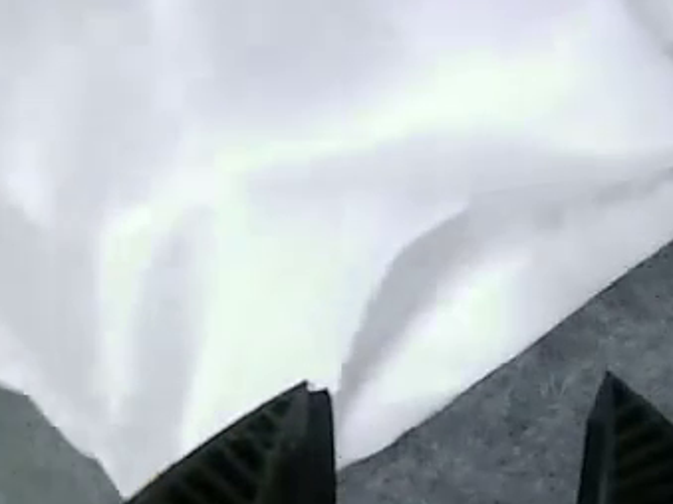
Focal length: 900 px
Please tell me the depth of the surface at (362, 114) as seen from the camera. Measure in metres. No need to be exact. 0.19 m
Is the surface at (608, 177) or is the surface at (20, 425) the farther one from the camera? the surface at (20, 425)
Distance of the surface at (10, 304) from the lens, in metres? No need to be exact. 0.22 m
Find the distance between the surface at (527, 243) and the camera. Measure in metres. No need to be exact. 0.20 m
